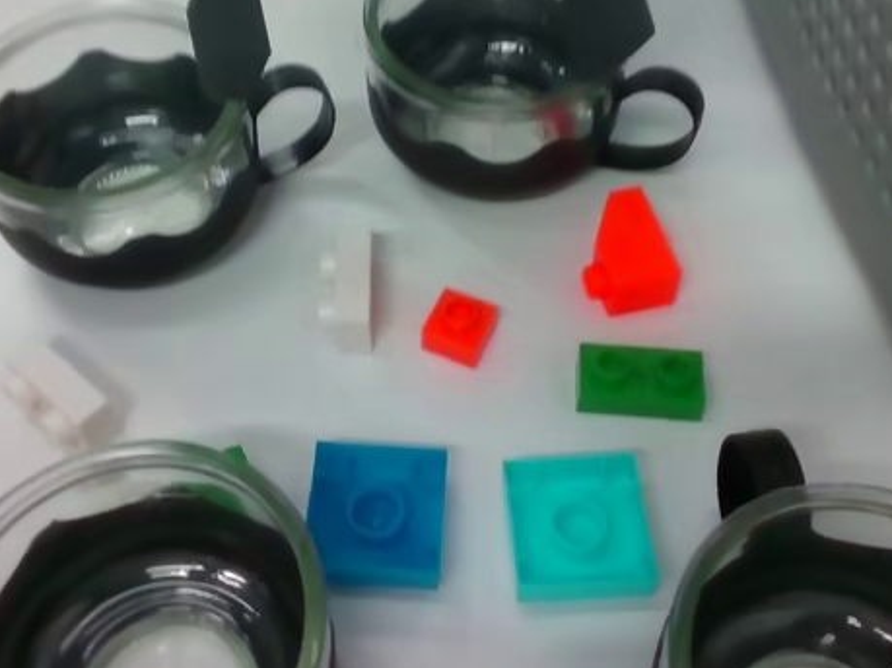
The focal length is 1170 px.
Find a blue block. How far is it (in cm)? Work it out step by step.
Location: (377, 494)
Edge pixels: (372, 585), (380, 446)
Size in pixels = sqrt((380 - 372)**2 + (585 - 446)**2) = 139 px
Actual size ~ 3.2 cm
Depth = focal length * actual size / size in pixels = 1170 * 3.2 / 139 = 26.9 cm
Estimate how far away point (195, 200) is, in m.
0.298
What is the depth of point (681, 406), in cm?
29.1
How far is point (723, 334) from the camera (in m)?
0.313
